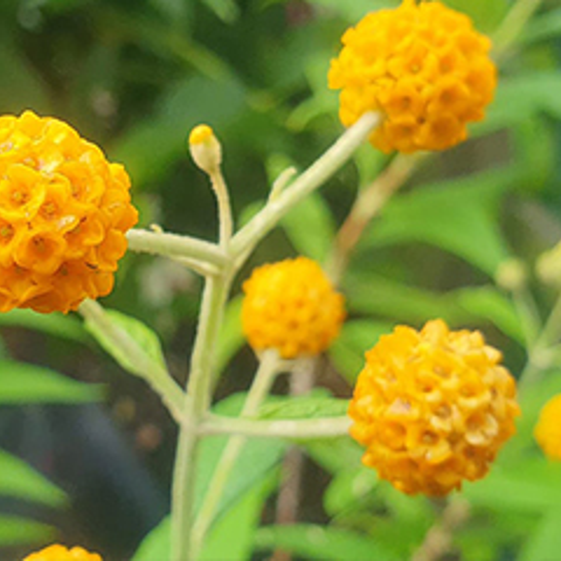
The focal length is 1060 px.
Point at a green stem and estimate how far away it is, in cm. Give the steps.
Pixel: (234, 447)
Endpoints: (192, 550), (276, 351)
Span in the image = √((276 - 192)² + (550 - 351)²) = 216 px
Real span ≈ 2.8 cm
Depth = focal length × real span / span in the image = 1060 × 2.8 / 216 = 13.7 cm
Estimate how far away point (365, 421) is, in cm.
10.5
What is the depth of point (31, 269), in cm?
9.2
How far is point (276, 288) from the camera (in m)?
0.134
